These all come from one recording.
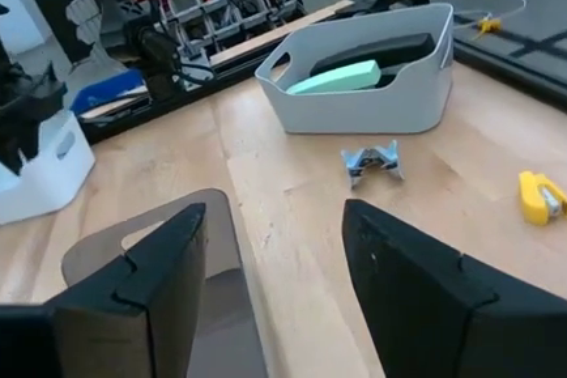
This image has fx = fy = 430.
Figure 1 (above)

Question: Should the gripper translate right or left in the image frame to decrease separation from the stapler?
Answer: right

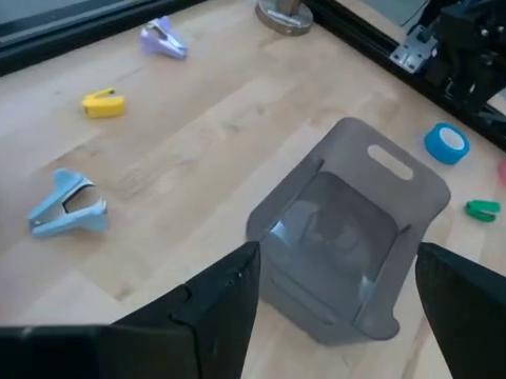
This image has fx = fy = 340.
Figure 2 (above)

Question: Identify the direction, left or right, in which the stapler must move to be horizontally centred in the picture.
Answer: right

